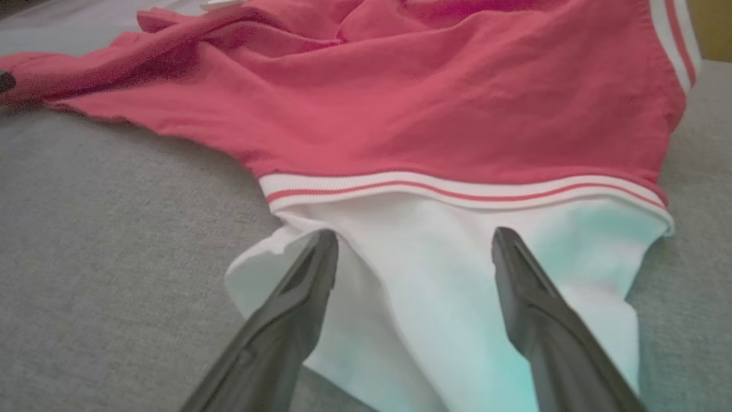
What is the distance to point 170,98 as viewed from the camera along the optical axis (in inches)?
8.75

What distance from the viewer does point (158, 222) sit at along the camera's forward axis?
16.8 cm

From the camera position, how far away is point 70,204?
18.3 centimetres

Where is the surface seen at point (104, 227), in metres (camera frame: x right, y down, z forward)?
(-0.108, 0.009, 0.170)

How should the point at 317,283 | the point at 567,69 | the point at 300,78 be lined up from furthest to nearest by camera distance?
1. the point at 300,78
2. the point at 567,69
3. the point at 317,283

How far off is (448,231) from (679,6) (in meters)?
0.146

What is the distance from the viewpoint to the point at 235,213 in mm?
167

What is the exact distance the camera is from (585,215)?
12.9 centimetres

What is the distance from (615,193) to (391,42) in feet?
0.425

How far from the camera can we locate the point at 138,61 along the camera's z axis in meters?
0.249

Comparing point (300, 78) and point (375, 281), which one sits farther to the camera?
point (300, 78)

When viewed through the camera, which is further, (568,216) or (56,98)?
(56,98)

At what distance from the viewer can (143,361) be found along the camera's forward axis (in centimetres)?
12.7

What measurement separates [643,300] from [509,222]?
0.168ft

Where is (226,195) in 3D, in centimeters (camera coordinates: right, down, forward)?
(-6.0, -0.5, 17.5)

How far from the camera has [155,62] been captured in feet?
0.835

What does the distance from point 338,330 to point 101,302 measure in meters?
0.088

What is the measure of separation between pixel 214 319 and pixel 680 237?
17.3 cm

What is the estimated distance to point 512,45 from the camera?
0.535ft

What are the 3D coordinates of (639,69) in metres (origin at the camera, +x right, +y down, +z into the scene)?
(0.118, -0.060, 0.154)

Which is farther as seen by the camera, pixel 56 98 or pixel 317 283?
pixel 56 98

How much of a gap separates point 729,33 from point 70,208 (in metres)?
0.557

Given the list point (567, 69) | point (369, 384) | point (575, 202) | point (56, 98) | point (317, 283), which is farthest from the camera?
point (56, 98)
